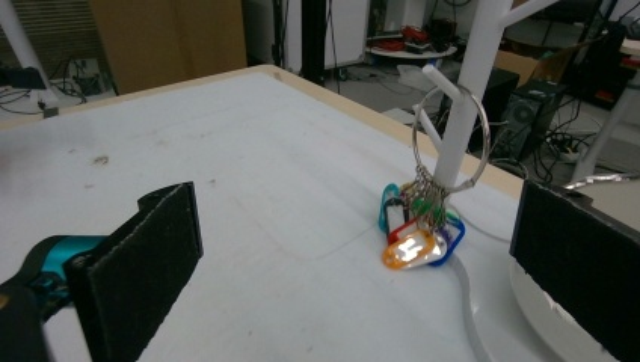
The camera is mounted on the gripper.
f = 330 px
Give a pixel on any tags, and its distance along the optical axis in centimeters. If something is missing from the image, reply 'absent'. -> (415, 242), 29 centimetres
